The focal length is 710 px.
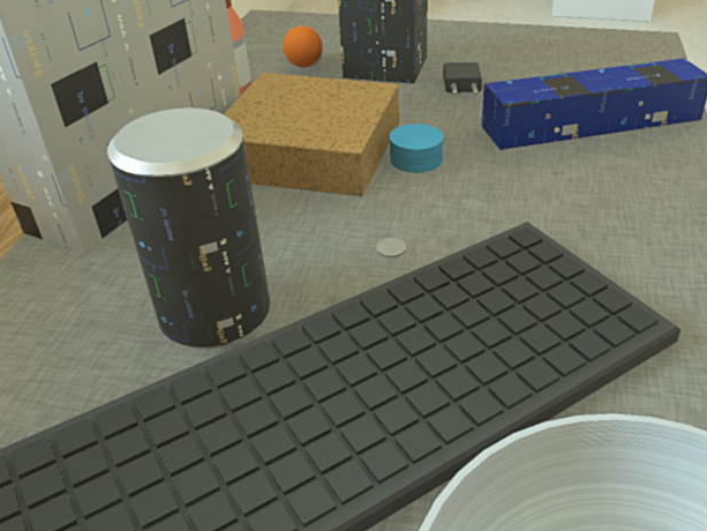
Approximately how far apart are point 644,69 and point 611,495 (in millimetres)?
431

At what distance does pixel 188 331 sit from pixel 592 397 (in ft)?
0.733

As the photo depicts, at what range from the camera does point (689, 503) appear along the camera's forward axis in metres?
0.283

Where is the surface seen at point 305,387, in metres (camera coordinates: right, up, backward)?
(-0.025, -0.063, -0.372)

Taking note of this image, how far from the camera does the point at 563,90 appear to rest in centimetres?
57.4

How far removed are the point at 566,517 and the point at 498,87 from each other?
0.387 m

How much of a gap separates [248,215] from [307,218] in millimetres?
135

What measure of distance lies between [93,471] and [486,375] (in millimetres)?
192

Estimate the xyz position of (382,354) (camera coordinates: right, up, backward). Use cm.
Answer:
(1.6, -4.8, -38.3)

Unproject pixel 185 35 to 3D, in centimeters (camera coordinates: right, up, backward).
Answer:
(-12.2, 16.7, -53.0)

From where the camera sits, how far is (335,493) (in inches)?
12.60

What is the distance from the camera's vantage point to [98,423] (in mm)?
359

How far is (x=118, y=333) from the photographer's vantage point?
17.10 inches

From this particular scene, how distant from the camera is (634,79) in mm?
586

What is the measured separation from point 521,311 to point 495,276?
3.4cm

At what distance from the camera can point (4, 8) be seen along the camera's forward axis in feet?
1.317

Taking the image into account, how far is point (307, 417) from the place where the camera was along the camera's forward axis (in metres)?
0.353

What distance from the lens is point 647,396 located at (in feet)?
1.215
